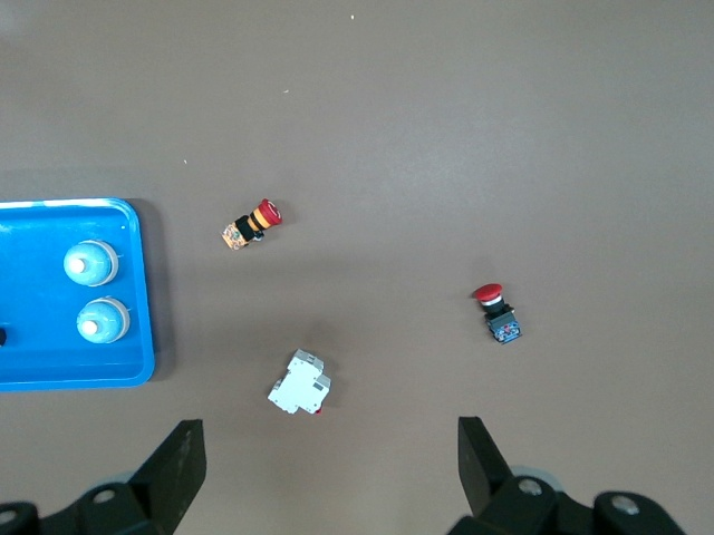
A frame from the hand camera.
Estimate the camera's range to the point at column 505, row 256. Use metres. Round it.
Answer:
approximately 0.60m
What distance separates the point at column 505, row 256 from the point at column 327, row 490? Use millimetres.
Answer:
approximately 439mm
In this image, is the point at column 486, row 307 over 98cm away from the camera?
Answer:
no
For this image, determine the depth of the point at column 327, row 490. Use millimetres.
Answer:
approximately 654mm
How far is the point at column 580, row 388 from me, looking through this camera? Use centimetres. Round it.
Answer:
approximately 62cm
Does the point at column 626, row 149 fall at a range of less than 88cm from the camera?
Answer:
yes
